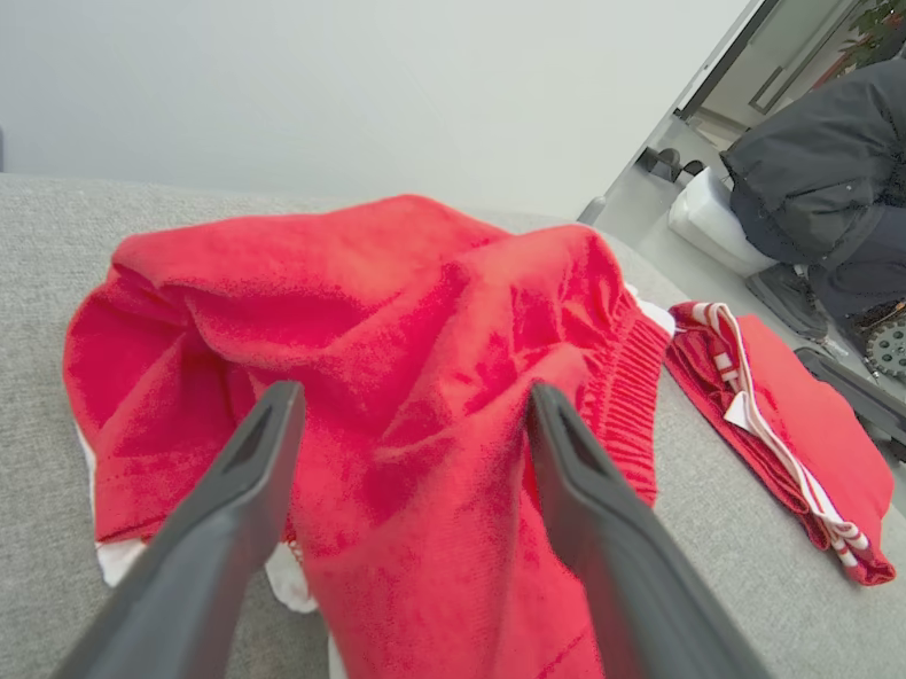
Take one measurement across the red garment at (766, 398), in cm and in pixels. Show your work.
Actual size ≈ 18.6 cm
Opposite edges: (683, 303), (880, 530)
Apparent size = sqrt((880 - 683)^2 + (530 - 303)^2) = 301 px
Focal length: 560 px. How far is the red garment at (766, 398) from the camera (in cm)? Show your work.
Distance from the camera = focal length * actual size / apparent size = 560 * 18.6 / 301 = 34.6 cm
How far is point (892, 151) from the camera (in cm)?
139.8
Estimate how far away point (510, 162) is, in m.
0.82
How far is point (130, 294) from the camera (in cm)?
14.6
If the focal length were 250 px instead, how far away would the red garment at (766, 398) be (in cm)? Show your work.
Distance from the camera = focal length * actual size / apparent size = 250 * 18.6 / 301 = 15.4 cm
